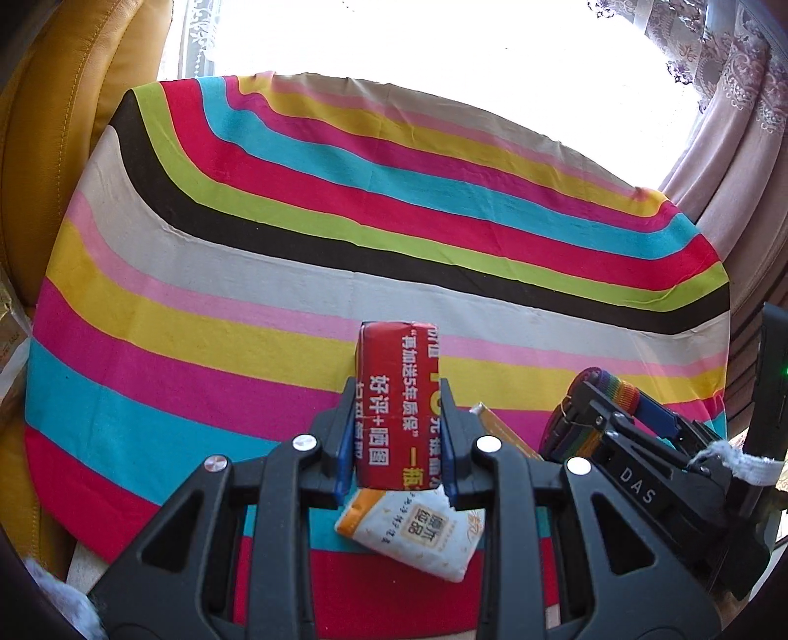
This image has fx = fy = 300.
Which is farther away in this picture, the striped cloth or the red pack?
the striped cloth
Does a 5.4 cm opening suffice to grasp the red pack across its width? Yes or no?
yes
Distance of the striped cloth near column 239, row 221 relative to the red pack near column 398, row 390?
27.6 cm
